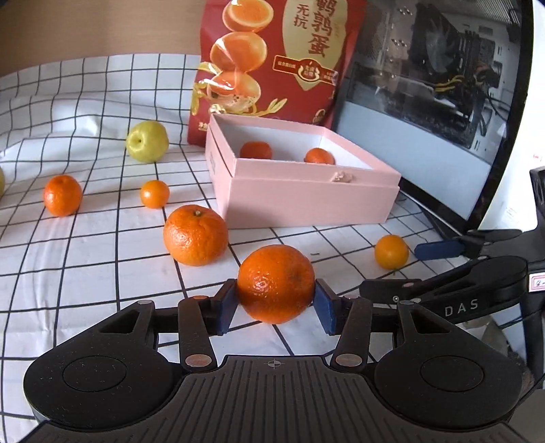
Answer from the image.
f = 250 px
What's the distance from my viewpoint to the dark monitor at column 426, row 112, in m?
It's about 0.327 meters away.
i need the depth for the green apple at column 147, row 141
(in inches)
I'd say 11.4 inches.
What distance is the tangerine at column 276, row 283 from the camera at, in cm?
12.3 centimeters, roughly.
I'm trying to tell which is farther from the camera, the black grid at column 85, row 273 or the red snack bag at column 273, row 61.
Farther: the red snack bag
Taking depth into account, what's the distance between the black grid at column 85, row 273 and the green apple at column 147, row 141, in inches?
They're about 7.9 inches apart.
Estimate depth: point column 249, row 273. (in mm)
129 millimeters from the camera.
